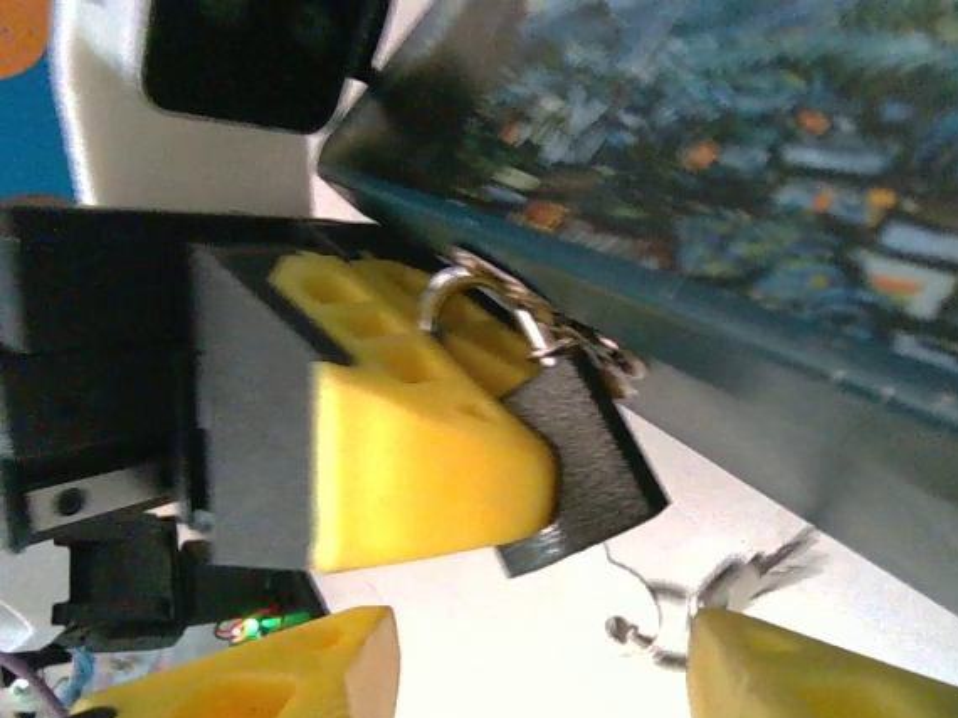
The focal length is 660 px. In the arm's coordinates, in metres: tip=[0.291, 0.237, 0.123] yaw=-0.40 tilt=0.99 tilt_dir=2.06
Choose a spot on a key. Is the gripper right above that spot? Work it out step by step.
Key: at (748, 580)
Where the gripper would land: (883, 565)
Gap right in the image ≈ -0.040 m
Gap up in the image ≈ -0.009 m
Image right, in the arm's axes = (cos(yaw), sin(yaw)) = (cos(-0.40), sin(-0.40)) = (0.921, -0.389)
Image up, in the arm's axes = (-sin(yaw), cos(yaw)) = (0.389, 0.921)
Move = gap right × image right + gap up × image up = -0.040 × (0.921, -0.389) + (-0.009) × (0.389, 0.921) = (-0.040, 0.007) m
Target = tip + move = (0.291, 0.237) + (-0.040, 0.007) = (0.251, 0.244) m
Distance to move = √((-0.040)² + 0.007²) = 0.041 m
Lined up (within 0.02 m)? 0.041 ≥ 0.02, so no
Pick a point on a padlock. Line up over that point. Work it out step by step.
Padlock: at (572, 463)
Where the gripper would land: (883, 565)
Gap right in the image ≈ -0.003 m
Gap up in the image ≈ 0.025 m
Image right, in the arm's axes = (cos(yaw), sin(yaw)) = (cos(-0.40), sin(-0.40)) = (0.921, -0.389)
Image up, in the arm's axes = (-sin(yaw), cos(yaw)) = (0.389, 0.921)
Move = gap right × image right + gap up × image up = -0.003 × (0.921, -0.389) + 0.025 × (0.389, 0.921) = (0.007, 0.024) m
Target = tip + move = (0.291, 0.237) + (0.007, 0.024) = (0.298, 0.261) m
Distance to move = √(0.007² + 0.024²) = 0.025 m
Already lined up (within 0.02 m)? 0.025 ≥ 0.02, so no
